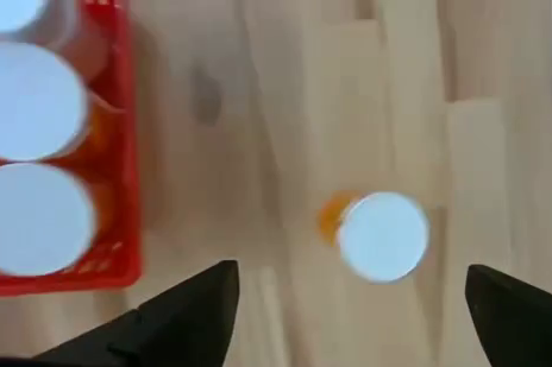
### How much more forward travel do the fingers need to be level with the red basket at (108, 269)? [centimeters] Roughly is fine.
~6 cm

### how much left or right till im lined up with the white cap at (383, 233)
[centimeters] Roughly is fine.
right 2 cm

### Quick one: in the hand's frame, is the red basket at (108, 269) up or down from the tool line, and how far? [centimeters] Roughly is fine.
down 3 cm

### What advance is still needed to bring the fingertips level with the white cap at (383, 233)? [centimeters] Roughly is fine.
~8 cm

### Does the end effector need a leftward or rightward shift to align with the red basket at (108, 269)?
left

